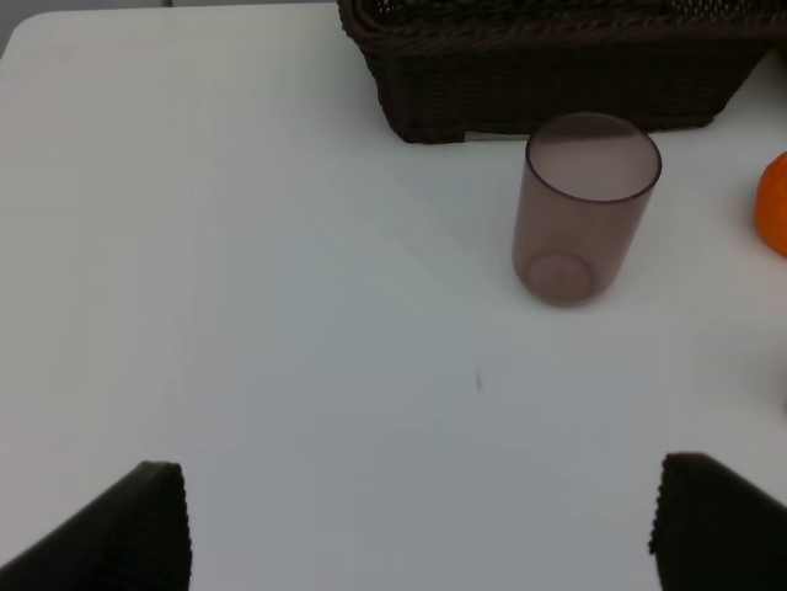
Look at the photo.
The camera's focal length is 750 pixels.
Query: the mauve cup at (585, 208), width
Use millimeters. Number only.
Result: 66
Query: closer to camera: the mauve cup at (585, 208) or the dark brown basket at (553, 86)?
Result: mauve cup
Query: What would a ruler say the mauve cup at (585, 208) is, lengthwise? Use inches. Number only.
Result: 4.4
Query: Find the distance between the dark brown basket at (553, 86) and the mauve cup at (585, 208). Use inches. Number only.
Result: 5.9
